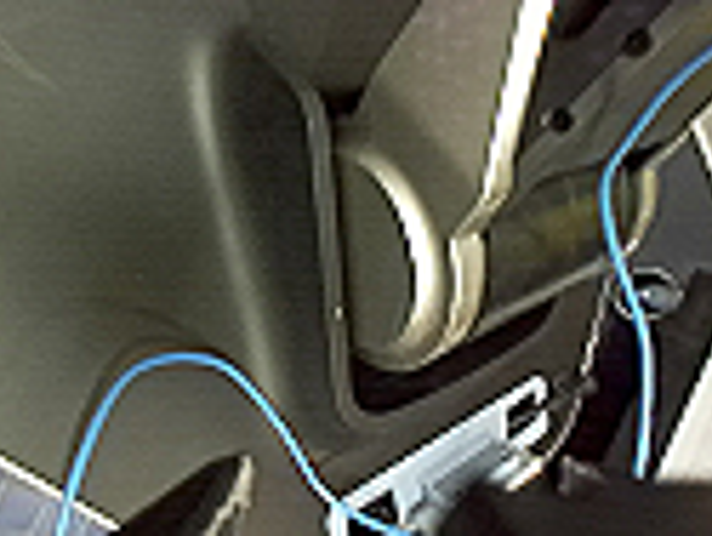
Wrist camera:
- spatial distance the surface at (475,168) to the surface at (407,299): 6 cm
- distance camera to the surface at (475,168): 20 cm
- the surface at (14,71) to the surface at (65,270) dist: 8 cm
